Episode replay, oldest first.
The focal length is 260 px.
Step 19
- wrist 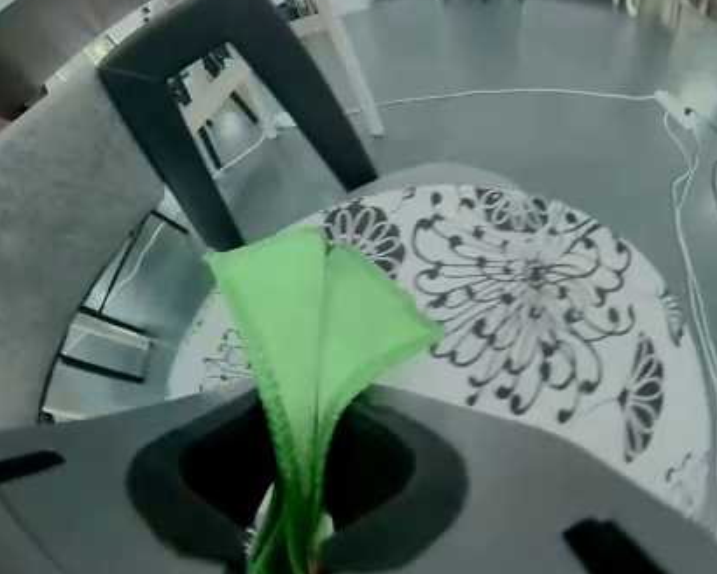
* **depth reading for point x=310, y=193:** 83.2 centimetres
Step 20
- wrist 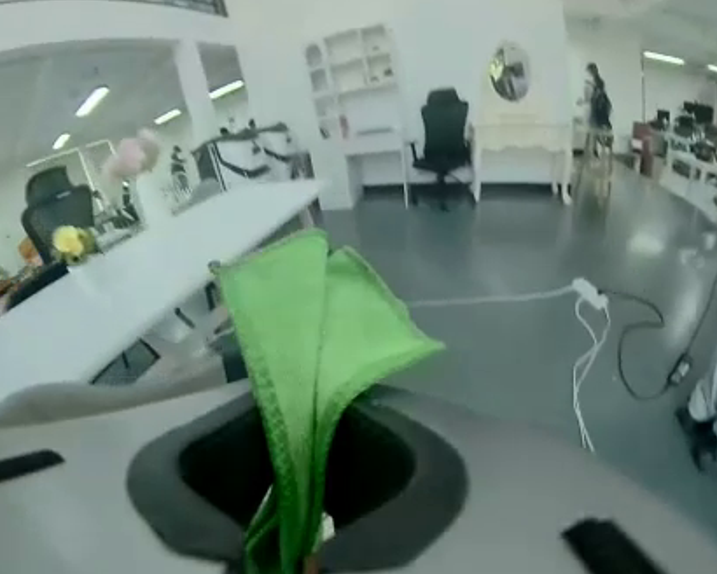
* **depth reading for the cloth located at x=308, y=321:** 10.2 centimetres
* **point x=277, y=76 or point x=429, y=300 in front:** point x=429, y=300
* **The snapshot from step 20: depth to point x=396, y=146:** 239.0 centimetres
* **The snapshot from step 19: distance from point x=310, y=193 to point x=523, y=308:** 79.6 centimetres
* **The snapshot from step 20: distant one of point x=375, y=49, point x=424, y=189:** point x=424, y=189
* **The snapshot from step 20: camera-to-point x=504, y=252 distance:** 176.0 centimetres
